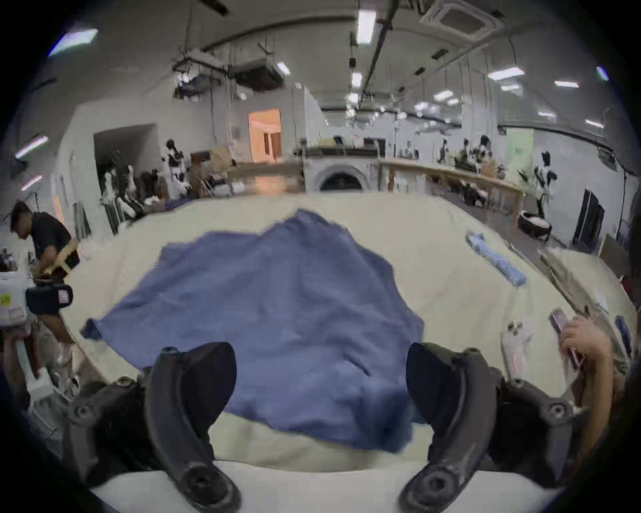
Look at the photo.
(1) whether the point at <418, 294> is farther from the viewer than the point at <248, 367>
Solution: Yep
(2) For this photo, is the point at <222, 132> or the point at <208, 188> closer to the camera?
Solution: point at <208, 188>
(3) How much distance separates the camera from the point at <229, 333>? Give it in metres. Number only.
Solution: 0.255
(4) How long would a straight line from the point at <299, 290> to the point at <208, 188> be? Give it in metres. Number only.
Solution: 4.902
(5) how far is it the point at <229, 333> to the point at <324, 345>
Give it in metres. Number only.
Solution: 0.146
(6) The point at <222, 132> is how far from the point at <248, 367>? Give it in metres. Number only.
Solution: 6.779
(7) distance camera the point at <299, 290>
Give it in metres. Number only.
Solution: 0.329
(8) I'd like the distance from the camera to the point at <324, 345>. Give it in metres. Number only.
Solution: 0.239
